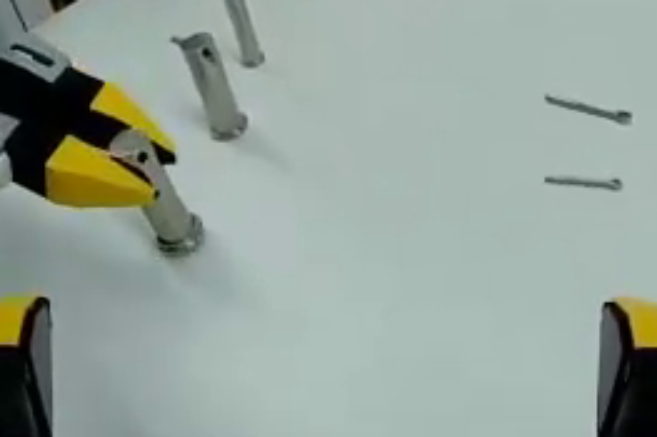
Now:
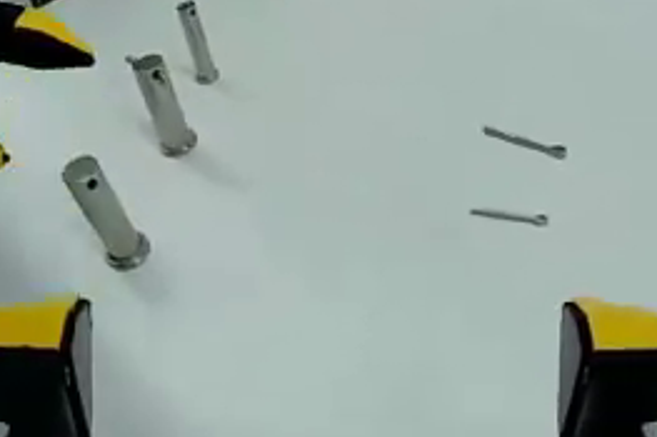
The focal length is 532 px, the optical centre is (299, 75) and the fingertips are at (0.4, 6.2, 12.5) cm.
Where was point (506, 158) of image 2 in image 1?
[573, 125]
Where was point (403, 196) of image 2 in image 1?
[471, 167]
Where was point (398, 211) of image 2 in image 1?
[467, 183]
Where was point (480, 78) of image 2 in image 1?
[530, 54]
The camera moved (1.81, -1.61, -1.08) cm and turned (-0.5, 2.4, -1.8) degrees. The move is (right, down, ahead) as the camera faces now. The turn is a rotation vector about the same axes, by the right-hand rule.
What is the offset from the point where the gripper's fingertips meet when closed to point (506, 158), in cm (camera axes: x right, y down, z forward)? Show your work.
Match in image 1: (573, 125)
Lens distortion: too large to triangulate
Depth ≈ 27.7 cm
Right of the camera ≈ 11.5 cm
Down from the camera ≈ 4.6 cm
From the fingertips = (right, down, depth) - fingertips = (11.5, 4.6, 27.7) - (0.4, 6.2, 12.5) = (11.1, -1.6, 15.2) cm
Between the fingers? no
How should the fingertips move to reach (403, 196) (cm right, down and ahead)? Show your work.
Match in image 1: (471, 167)
Lens distortion: too large to triangulate
Depth ≈ 27.2 cm
Right of the camera ≈ 5.5 cm
Down from the camera ≈ 6.4 cm
From the fingertips = (right, down, depth) - fingertips = (5.5, 6.4, 27.2) - (0.4, 6.2, 12.5) = (5.1, 0.2, 14.7) cm
Between the fingers? no
